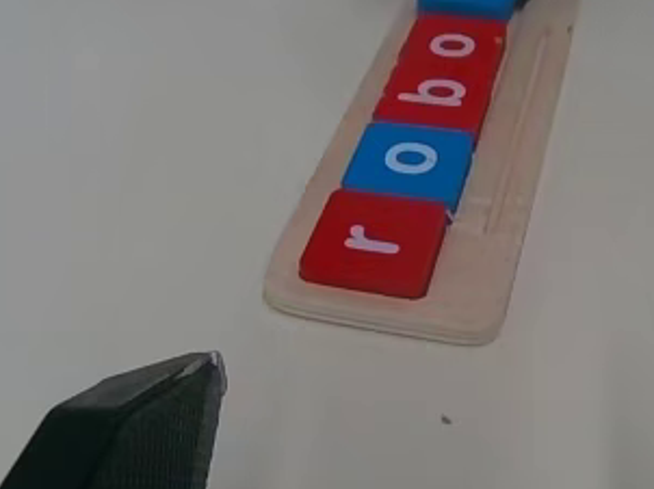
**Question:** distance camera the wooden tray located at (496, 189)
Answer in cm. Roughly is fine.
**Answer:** 25 cm.

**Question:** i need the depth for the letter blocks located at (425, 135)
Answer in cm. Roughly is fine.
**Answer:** 26 cm.

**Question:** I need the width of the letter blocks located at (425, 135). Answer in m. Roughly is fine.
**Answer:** 0.03 m.

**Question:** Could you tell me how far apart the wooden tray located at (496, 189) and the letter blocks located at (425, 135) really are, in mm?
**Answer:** 29 mm.

